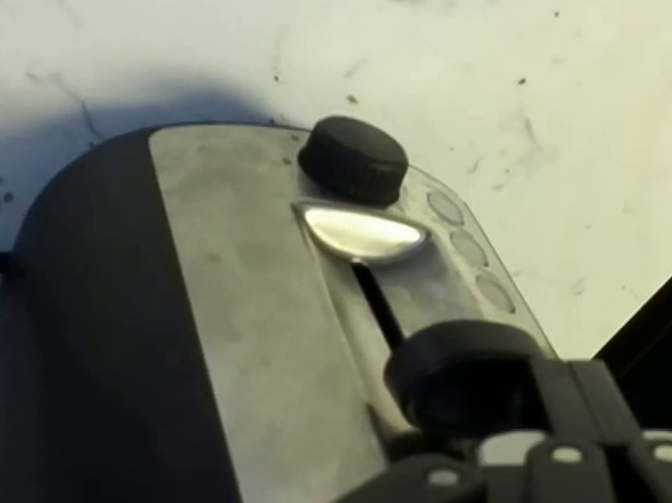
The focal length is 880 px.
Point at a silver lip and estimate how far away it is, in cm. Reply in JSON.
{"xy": [364, 234], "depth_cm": 22.2}
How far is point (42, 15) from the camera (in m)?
0.226
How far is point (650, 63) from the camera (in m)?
0.296
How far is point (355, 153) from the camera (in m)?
0.229
